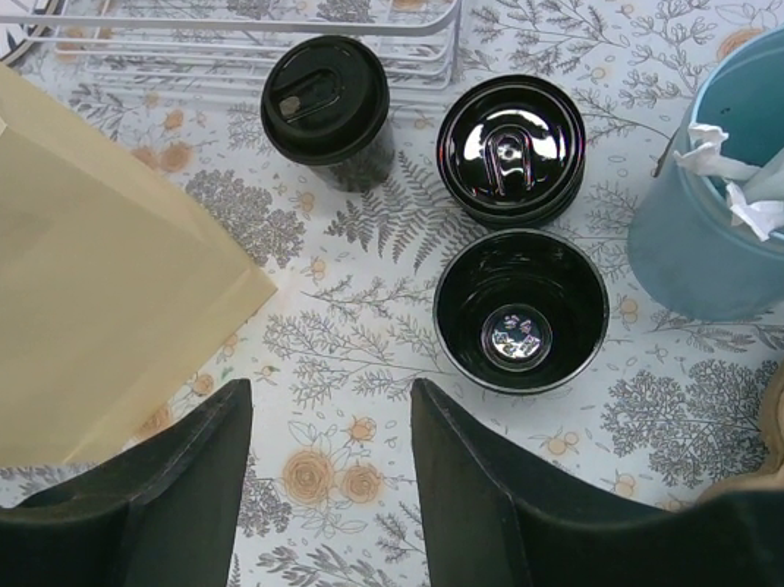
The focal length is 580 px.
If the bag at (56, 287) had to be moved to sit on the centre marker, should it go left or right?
right
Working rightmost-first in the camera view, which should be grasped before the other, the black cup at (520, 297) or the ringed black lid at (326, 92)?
the black cup
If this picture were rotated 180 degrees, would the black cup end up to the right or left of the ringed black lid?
left
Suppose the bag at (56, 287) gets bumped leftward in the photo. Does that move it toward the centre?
no
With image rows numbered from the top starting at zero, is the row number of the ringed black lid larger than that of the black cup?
no
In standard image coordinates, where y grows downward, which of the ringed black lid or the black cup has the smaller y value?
the ringed black lid
